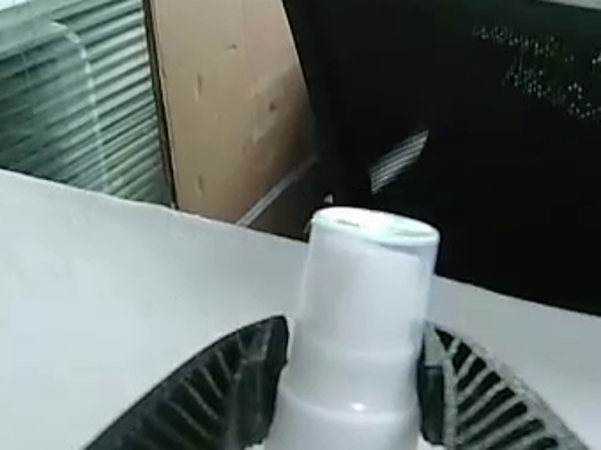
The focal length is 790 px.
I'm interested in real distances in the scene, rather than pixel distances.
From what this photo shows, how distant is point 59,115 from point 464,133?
761 mm

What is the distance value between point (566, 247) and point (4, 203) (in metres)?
0.398

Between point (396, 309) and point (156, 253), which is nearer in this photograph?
point (396, 309)

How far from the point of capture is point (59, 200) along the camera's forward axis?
58.1 cm

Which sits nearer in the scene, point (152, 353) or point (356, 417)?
point (356, 417)

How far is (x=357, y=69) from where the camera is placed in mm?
536

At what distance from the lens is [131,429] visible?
0.107 metres

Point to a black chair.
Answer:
[582,75]

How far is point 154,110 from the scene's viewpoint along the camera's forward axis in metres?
1.284

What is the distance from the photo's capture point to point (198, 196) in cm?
134.3

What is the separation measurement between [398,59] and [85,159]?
0.787m

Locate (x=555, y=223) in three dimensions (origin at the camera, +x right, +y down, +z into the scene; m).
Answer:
(0.179, -0.001, 0.548)

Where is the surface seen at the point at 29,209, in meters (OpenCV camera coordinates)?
(-0.186, -0.011, 0.568)

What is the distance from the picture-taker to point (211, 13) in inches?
49.23

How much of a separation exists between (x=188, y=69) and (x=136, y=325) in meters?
0.846

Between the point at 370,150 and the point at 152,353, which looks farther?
the point at 370,150

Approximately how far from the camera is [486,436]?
0.340 feet

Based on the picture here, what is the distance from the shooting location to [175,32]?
119.1 centimetres
